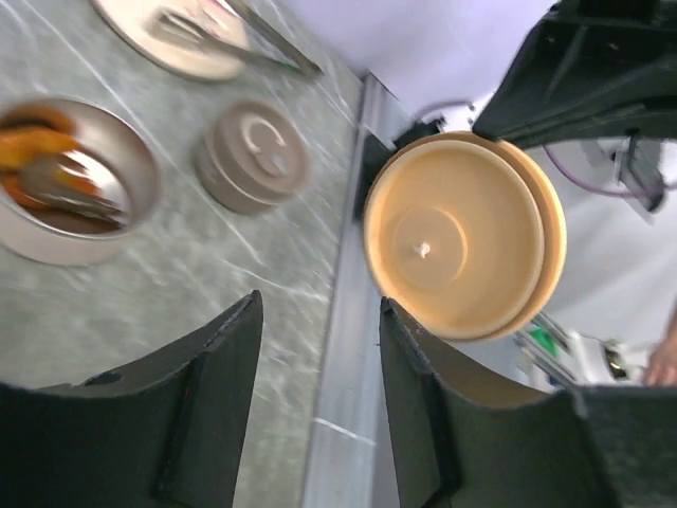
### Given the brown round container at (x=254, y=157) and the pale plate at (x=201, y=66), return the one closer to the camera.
the brown round container

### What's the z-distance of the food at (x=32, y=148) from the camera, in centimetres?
30.5 cm

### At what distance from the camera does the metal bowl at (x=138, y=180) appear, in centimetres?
35.6 cm

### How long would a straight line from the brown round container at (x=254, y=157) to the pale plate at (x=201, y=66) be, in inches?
6.5 in

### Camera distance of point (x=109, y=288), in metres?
0.339 m

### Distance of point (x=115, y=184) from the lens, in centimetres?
36.3 cm

